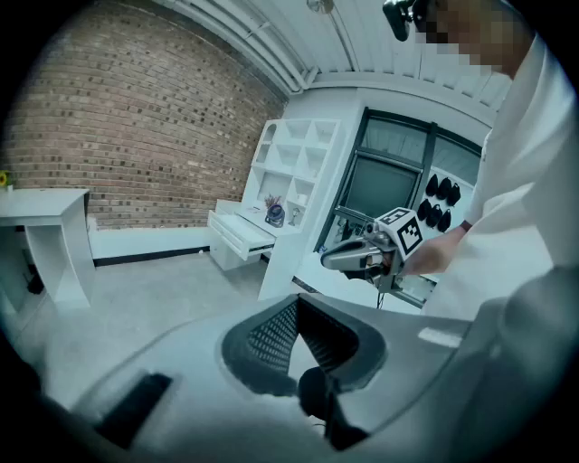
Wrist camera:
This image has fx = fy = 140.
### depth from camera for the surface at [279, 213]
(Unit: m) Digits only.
1.182

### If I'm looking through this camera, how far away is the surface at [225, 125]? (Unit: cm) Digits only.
124.1

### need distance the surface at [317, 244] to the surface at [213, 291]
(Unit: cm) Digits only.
135.3

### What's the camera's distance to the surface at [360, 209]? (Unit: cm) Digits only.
164.7

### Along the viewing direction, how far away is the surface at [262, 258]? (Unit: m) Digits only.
2.027

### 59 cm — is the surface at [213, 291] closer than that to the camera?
no

